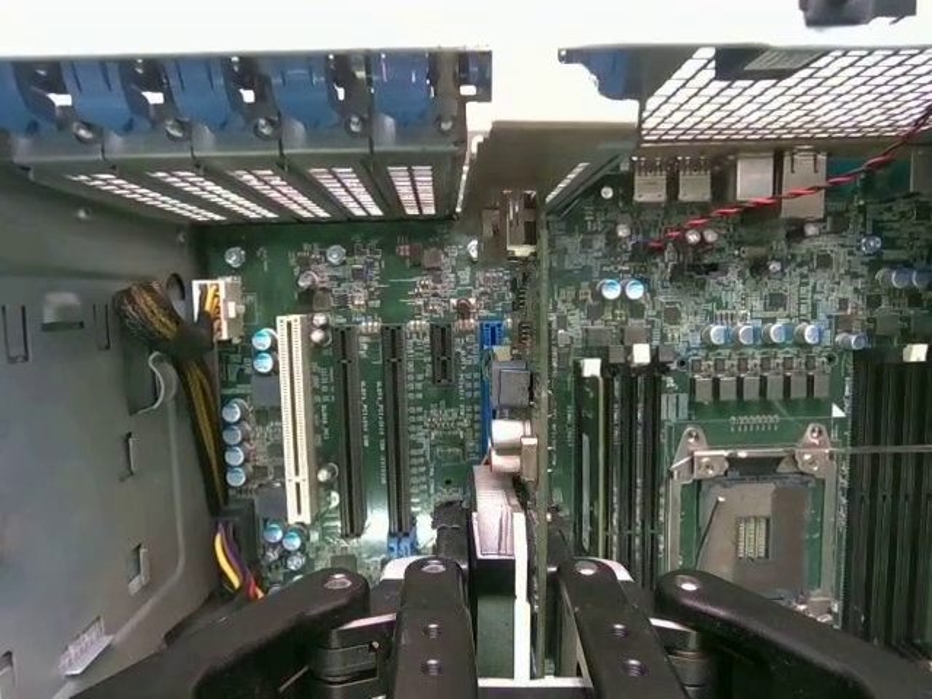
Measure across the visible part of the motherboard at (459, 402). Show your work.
Actual span ≈ 27.6 cm
Endpoints: (224, 406), (862, 396)
Span in pixels = sqrt((862 - 224)^2 + (406 - 396)^2) = 638 px
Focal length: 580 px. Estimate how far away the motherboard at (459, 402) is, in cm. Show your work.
Distance = focal length * actual span / span in pixels = 580 * 27.6 / 638 = 25.1 cm
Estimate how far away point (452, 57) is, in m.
0.124
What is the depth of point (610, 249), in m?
0.243
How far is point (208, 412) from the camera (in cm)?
23.2
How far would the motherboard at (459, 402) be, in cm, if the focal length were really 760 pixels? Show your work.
Distance = focal length * actual span / span in pixels = 760 * 27.6 / 638 = 32.9 cm
